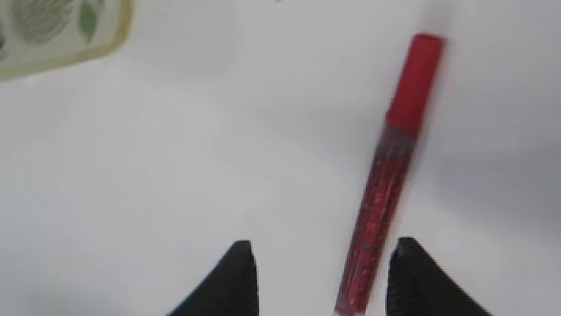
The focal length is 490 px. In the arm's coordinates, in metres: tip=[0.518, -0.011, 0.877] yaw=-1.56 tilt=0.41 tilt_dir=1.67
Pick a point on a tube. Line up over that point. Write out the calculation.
Tube: at (388, 180)
Going straight down, the gripper lands at: (395, 136)
Offset right in the picture ≈ -0.001 m
Offset up in the picture ≈ -0.018 m
Picture right, in the arm's axes = (cos(yaw), sin(yaw)) = (cos(-1.56), sin(-1.56)) = (0.011, -1.000)
Picture up, in the arm's axes = (-sin(yaw), cos(yaw)) = (1.000, 0.011)
Move = offset right × picture right + offset up × picture up = -0.001 × (0.011, -1.000) + (-0.018) × (1.000, 0.011) = (-0.018, 0.001) m
New position = tip + move = (0.518, -0.011) + (-0.018, 0.001) = (0.500, -0.010) m
Length of the move = √((-0.018)² + 0.001²) = 0.018 m
Already lined up (within 0.02 m)? 0.018 < 0.02, so yes
